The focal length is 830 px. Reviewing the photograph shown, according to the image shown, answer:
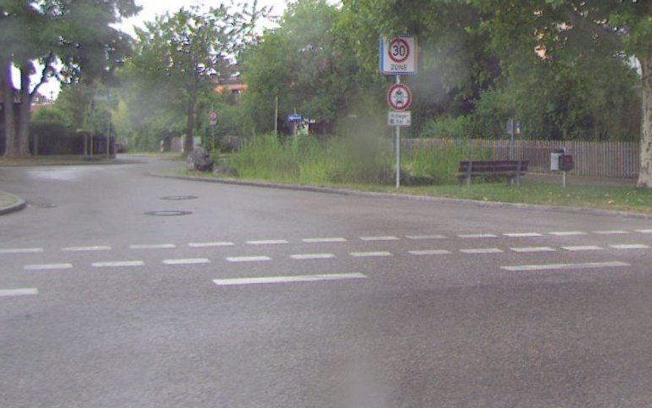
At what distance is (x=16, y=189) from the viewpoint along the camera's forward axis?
57.9ft

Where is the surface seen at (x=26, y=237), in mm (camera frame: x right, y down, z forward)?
(-3433, 352, 9865)

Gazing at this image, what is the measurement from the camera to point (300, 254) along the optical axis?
896 cm

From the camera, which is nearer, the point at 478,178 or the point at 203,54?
the point at 478,178

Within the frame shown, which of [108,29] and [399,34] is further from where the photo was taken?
[108,29]

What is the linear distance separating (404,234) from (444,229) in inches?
27.3

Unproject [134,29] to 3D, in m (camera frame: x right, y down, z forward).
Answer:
(-10.52, -9.27, 45.78)

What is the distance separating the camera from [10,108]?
45.3 metres

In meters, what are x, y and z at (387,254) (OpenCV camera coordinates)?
(0.67, 0.50, 8.98)

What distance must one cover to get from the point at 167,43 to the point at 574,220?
32.9m

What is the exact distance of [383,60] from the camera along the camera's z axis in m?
18.8

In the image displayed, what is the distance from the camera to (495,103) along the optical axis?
94.2ft

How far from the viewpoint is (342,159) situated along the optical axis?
72.6 ft

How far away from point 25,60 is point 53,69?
16.4 ft

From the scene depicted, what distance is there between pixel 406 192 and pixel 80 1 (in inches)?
879

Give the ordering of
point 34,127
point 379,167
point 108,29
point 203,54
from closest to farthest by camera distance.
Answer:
point 379,167
point 108,29
point 34,127
point 203,54

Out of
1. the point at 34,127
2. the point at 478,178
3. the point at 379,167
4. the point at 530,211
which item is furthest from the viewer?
the point at 34,127

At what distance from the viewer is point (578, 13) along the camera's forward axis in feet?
57.3

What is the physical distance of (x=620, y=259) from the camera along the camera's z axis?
8.81 metres

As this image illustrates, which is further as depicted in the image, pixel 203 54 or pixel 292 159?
pixel 203 54

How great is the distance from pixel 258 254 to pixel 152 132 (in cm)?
5750

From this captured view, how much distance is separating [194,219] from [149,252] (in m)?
2.80

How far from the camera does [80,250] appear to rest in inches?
358
